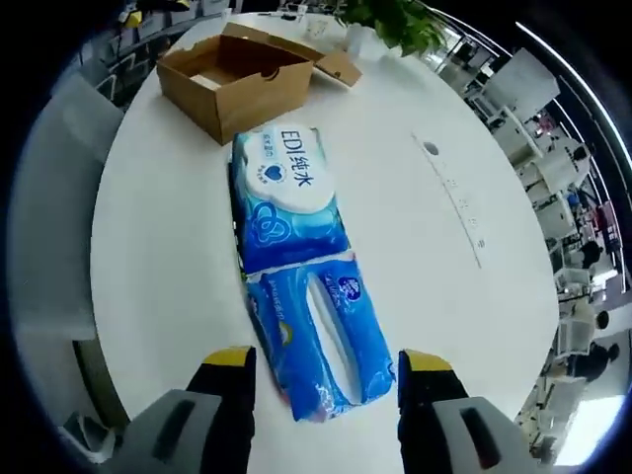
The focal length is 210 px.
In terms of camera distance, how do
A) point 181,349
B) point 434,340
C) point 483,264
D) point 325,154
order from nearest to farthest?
1. point 181,349
2. point 434,340
3. point 325,154
4. point 483,264

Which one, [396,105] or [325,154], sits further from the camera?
[396,105]

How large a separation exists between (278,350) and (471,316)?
0.285 metres

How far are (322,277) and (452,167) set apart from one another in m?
0.386

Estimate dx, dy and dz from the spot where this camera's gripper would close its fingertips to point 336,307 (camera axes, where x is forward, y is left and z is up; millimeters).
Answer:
(20, 4, 17)

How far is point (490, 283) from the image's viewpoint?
0.951 ft

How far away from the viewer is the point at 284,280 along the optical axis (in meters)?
0.146

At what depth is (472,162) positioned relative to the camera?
39.4 cm

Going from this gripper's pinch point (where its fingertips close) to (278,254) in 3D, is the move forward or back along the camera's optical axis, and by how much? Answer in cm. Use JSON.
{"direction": "forward", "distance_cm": 3.3}

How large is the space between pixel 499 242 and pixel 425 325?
11.37 inches

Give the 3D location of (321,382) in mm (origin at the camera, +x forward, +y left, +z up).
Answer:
(131, 4, -93)

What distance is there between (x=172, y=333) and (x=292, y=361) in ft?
0.432

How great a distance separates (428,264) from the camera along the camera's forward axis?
0.257 meters

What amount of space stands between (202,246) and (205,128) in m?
0.179

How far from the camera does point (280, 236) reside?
0.515 feet

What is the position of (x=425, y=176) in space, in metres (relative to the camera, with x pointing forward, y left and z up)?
(0.309, -0.167, 0.133)

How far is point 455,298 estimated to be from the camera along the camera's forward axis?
256 mm

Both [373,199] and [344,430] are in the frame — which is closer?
[344,430]

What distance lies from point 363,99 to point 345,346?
439 mm

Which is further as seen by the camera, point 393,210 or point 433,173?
point 433,173

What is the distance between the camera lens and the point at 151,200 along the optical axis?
182mm

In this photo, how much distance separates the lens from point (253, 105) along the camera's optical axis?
0.204 metres

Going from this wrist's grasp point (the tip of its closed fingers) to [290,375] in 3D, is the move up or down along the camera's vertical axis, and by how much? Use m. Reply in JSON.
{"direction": "down", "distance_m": 0.035}

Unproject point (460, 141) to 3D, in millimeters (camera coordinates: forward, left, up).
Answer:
(411, -356, 301)

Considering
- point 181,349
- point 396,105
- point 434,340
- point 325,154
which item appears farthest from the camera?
point 396,105

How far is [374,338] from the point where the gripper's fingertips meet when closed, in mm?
38

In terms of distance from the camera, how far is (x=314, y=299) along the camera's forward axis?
14.6 cm
